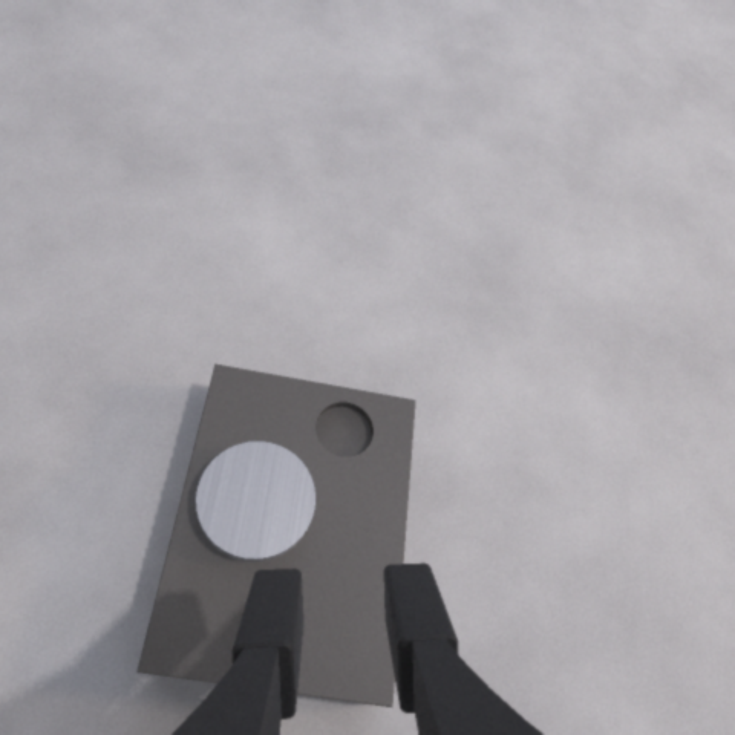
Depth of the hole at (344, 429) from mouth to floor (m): 0.004 metres
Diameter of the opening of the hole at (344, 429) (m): 0.020 metres
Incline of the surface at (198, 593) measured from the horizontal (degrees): 0°
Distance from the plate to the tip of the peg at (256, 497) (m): 0.007 metres
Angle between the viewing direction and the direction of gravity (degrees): 29°
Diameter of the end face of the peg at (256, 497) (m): 0.036 metres
